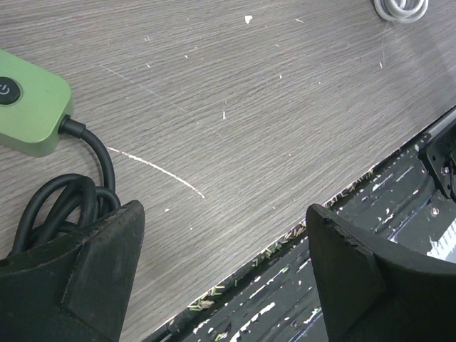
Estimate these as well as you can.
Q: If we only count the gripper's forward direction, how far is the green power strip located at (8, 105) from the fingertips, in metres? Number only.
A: 0.055
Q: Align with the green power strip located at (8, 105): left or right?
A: left
